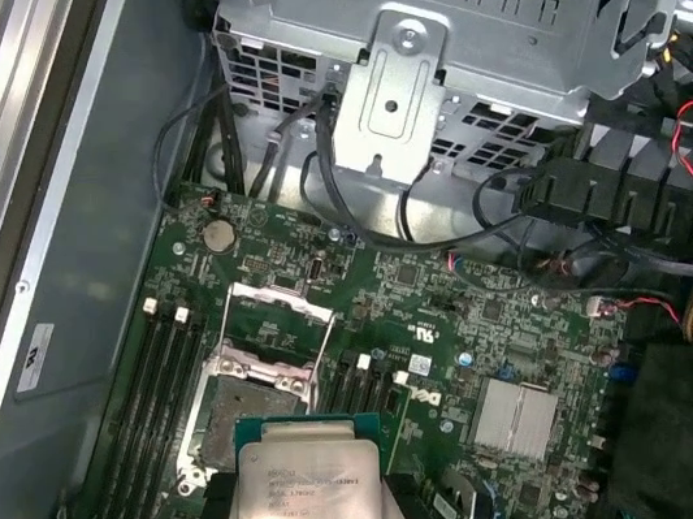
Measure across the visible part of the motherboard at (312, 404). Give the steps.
Real size ≈ 30.5 cm
Edges: (123, 351), (594, 485)
Size in pixels = √((594 - 123)² + (485 - 351)²) = 490 px
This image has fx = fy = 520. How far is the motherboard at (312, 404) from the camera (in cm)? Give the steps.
Distance = focal length × real size / size in pixels = 520 × 30.5 / 490 = 32.4 cm
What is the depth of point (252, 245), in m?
0.334
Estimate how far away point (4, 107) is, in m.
0.367
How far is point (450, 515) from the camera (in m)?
0.268
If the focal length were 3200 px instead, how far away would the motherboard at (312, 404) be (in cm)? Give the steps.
Distance = focal length × real size / size in pixels = 3200 × 30.5 / 490 = 199.2 cm
